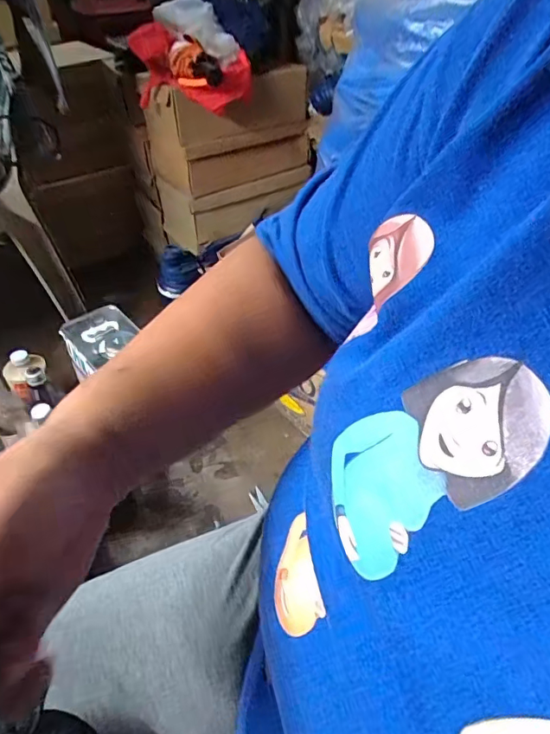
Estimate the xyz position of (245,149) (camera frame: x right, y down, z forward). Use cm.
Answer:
(-6.4, -46.7, 105.5)

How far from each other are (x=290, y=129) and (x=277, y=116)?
0.050 metres

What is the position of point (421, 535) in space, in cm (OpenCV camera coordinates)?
(4.7, 5.4, 15.8)

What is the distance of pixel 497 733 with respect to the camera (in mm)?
129

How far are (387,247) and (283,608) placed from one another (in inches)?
6.44

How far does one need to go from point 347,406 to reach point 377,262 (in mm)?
64

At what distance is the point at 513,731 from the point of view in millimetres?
126

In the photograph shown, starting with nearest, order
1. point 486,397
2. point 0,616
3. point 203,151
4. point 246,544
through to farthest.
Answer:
point 486,397 < point 0,616 < point 246,544 < point 203,151

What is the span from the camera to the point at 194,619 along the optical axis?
307 mm

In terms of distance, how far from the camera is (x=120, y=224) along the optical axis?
4.245 feet

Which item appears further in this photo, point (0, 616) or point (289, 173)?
point (289, 173)

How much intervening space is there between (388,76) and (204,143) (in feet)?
1.441

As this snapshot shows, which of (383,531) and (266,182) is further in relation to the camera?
(266,182)

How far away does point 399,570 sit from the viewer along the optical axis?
0.532ft

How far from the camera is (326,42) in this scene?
3.296 feet

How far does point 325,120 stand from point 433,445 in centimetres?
105.4

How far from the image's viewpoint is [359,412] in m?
0.183

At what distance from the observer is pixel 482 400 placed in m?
0.156

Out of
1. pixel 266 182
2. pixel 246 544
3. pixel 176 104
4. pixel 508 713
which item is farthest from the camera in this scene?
pixel 266 182

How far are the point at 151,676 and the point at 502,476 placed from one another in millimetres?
251

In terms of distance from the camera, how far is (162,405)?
261 millimetres

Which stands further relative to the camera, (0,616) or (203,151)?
(203,151)

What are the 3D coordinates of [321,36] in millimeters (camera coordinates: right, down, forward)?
(95, -678, 1009)
